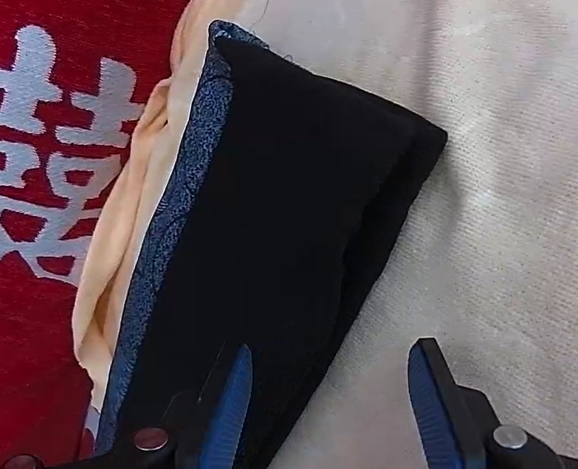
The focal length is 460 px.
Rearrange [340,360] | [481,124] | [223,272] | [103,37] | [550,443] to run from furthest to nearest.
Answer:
[103,37] → [223,272] → [340,360] → [481,124] → [550,443]

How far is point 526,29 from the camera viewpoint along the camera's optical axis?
0.365ft

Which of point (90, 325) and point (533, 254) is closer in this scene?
point (533, 254)

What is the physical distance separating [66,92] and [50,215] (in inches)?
3.47

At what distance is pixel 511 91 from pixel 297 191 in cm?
7.4

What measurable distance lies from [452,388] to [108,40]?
0.254m

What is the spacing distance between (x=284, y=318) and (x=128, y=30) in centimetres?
19.7

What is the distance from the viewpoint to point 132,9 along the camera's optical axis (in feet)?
0.767

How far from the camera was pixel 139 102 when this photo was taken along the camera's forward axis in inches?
11.03

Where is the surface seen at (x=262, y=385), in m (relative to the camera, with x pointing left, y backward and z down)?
(0.010, -0.162, 0.056)

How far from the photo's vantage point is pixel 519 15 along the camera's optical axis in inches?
4.48

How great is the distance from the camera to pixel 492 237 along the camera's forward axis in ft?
0.363

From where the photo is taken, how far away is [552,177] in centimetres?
10.0

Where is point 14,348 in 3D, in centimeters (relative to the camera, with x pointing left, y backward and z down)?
(25.1, -34.9, 10.2)

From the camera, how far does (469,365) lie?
11.1cm

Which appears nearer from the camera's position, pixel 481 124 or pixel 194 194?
pixel 481 124

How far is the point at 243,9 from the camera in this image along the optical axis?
235mm

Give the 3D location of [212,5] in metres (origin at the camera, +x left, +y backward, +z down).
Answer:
(0.048, -0.247, -0.138)

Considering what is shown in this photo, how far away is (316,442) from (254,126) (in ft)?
0.392

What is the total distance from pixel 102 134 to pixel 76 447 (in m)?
0.411

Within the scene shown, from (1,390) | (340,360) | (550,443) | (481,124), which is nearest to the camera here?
(550,443)

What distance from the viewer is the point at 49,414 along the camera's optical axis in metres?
0.412
